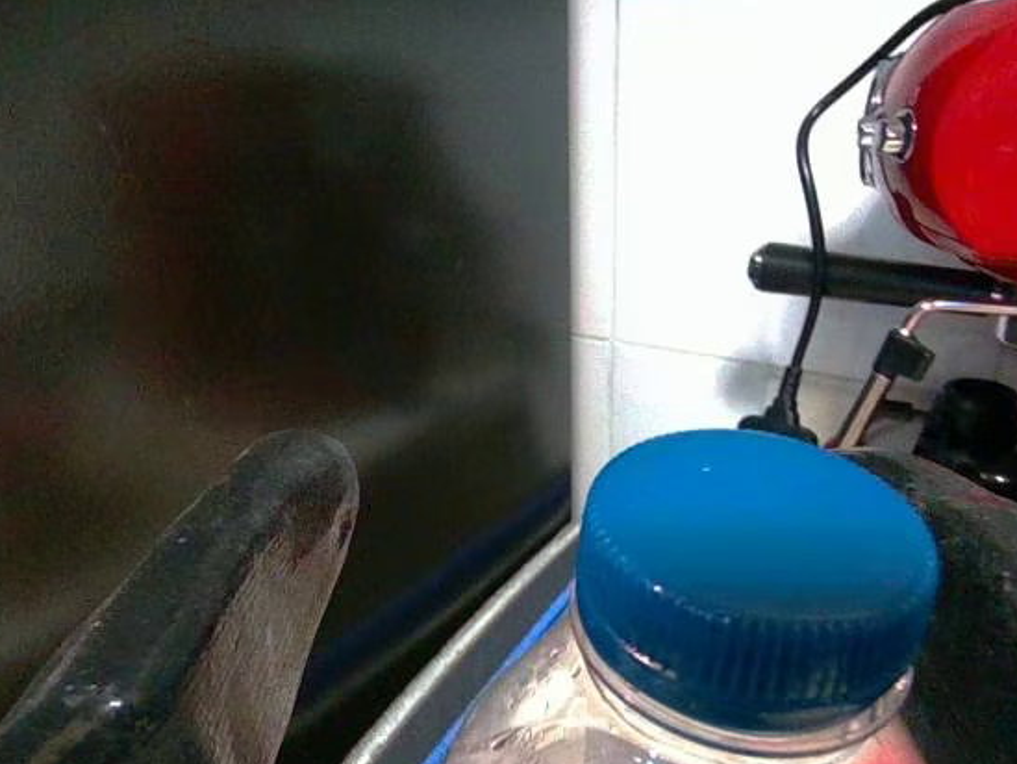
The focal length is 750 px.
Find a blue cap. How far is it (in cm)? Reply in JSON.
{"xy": [756, 579], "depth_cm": 6.2}
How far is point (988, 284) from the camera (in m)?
0.34
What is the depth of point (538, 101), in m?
0.47
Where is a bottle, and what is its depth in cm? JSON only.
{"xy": [703, 722], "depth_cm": 6.4}
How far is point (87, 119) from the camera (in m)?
0.25
